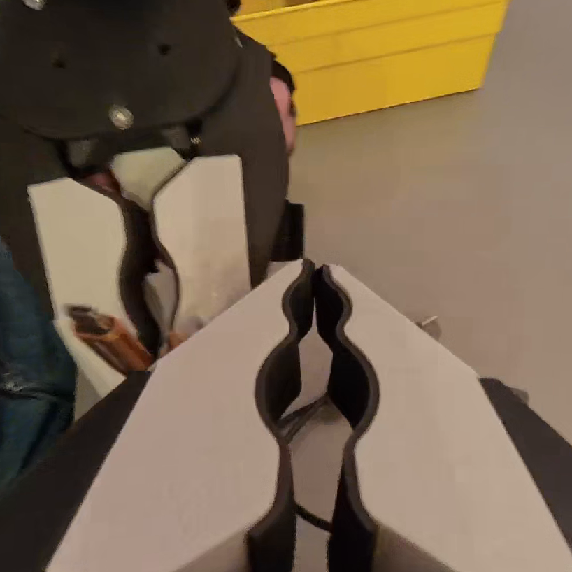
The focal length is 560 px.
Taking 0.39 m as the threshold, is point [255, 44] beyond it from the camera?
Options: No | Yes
No

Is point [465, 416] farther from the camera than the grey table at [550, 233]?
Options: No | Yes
No

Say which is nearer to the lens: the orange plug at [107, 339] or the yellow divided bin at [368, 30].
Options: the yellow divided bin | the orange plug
the orange plug

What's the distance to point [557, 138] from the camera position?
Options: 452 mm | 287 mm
452 mm

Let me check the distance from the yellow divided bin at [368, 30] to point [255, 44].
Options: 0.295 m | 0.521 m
0.295 m

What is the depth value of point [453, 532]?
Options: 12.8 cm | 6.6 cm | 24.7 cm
6.6 cm

